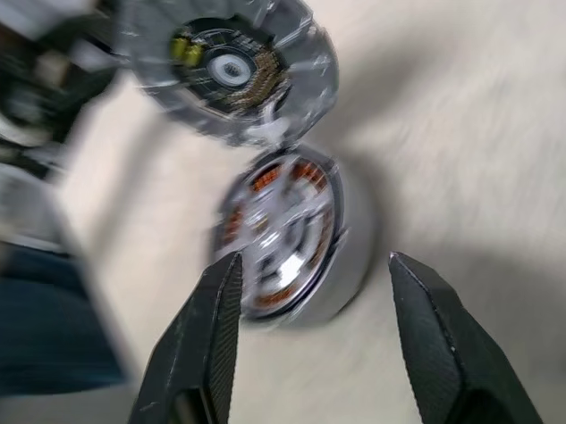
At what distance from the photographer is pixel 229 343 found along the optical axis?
0.260 feet

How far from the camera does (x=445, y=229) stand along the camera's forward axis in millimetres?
136

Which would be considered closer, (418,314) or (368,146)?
(418,314)

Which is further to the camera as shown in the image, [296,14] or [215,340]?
[296,14]

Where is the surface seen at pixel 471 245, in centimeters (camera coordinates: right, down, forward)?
(6.8, 1.2, 12.8)

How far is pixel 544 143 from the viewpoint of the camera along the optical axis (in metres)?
0.12

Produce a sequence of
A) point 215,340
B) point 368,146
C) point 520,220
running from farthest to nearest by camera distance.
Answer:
point 368,146
point 520,220
point 215,340

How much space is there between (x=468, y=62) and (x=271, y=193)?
0.340 ft

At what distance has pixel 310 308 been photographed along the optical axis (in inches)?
5.37

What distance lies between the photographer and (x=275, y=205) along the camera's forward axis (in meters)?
0.17

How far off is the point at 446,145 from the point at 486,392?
0.354ft

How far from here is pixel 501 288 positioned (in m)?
0.12

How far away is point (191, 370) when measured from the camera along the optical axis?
64mm

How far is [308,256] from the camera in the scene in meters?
0.14

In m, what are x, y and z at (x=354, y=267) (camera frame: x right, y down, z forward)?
(0.029, 0.022, 0.142)

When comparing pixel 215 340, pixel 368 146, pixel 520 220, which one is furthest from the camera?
pixel 368 146

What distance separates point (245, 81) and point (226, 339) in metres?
0.12

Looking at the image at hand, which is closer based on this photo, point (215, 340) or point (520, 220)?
point (215, 340)

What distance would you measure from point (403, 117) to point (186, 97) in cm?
10.2

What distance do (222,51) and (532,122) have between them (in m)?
0.12

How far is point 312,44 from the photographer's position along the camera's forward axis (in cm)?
14.0

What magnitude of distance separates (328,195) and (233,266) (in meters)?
0.07

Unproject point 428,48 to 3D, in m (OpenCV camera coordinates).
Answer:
(0.069, -0.078, 0.168)
